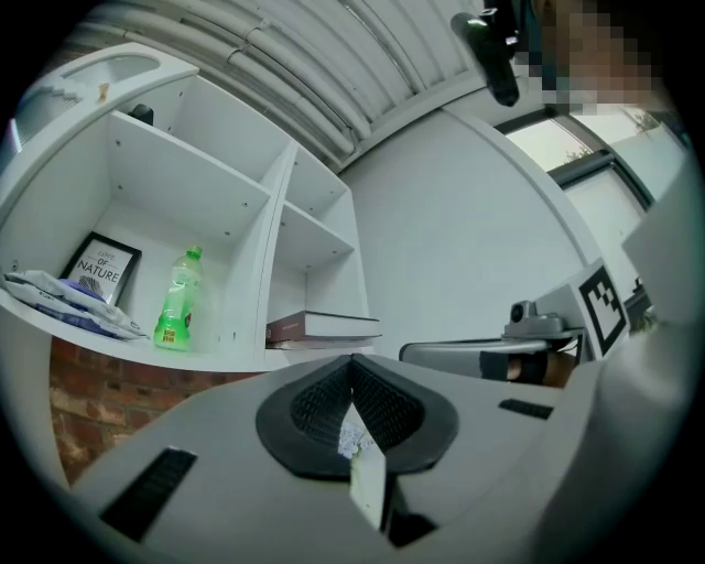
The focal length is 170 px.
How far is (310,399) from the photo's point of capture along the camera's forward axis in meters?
0.072

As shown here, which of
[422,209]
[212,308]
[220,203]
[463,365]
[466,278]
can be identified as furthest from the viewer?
[422,209]

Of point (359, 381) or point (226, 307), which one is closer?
point (359, 381)

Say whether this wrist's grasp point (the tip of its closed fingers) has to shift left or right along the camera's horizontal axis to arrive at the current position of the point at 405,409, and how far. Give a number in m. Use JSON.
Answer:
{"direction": "right", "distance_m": 0.018}

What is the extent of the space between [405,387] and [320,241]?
0.437 metres

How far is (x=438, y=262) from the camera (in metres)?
0.659

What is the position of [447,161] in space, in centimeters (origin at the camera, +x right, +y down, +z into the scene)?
(53.8, -65.6, 74.0)

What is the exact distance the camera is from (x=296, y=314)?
19.9cm

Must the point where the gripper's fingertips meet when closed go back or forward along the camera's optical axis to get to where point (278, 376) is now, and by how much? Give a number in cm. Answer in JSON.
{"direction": "back", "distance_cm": 3.0}

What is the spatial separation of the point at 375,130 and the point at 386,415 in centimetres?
152.9

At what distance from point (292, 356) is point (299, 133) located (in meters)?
1.324

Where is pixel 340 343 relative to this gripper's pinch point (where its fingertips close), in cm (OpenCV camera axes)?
(-2.6, 5.5, 15.6)

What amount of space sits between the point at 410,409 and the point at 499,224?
791 millimetres

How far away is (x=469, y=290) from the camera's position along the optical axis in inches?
21.85

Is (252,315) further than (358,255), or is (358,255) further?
(358,255)

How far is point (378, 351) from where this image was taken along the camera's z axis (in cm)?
71.7

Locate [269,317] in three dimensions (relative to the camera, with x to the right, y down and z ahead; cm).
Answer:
(-24.6, 11.9, 46.1)

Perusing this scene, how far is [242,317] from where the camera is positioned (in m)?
0.215

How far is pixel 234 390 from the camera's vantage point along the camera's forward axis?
0.203 feet

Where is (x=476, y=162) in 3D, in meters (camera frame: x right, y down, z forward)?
(0.642, -0.598, 0.631)

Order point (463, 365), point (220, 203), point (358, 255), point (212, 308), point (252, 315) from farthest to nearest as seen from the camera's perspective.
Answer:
point (358, 255)
point (212, 308)
point (220, 203)
point (252, 315)
point (463, 365)

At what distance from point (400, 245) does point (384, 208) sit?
282mm

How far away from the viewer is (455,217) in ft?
2.152

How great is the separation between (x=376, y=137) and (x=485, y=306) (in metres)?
1.342

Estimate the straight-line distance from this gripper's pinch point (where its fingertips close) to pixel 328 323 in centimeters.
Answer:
11.1

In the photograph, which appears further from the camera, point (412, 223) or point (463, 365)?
point (412, 223)

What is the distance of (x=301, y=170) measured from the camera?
528mm
